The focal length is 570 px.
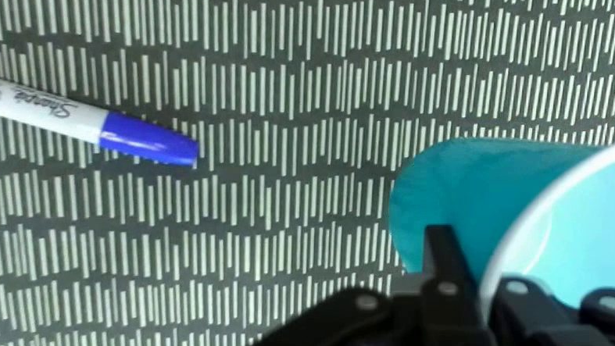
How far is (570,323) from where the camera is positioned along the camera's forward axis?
106mm

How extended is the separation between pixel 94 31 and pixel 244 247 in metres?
0.149

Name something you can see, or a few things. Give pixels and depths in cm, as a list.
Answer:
- blue cup [456,191]: 17.4 cm
- white Sharpie marker [62,115]: 31.3 cm

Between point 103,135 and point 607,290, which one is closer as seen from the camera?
point 607,290

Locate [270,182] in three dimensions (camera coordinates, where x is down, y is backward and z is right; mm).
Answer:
(6, -351, -22)

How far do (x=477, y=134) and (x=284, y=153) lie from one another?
12.4 cm

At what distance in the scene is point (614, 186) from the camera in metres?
0.194

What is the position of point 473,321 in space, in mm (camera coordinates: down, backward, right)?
(29, -109, 33)

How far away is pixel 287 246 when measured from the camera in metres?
0.365

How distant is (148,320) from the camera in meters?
0.365

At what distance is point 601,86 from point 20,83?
1.135 feet

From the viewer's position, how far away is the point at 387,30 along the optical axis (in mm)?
336

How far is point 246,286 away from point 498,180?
24.6cm

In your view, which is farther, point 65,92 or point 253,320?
point 253,320

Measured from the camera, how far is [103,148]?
12.64 inches

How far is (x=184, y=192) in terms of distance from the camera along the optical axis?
1.134 ft

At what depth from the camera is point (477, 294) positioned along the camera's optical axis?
12.9cm

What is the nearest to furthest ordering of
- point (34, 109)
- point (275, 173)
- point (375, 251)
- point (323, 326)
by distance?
1. point (323, 326)
2. point (34, 109)
3. point (275, 173)
4. point (375, 251)
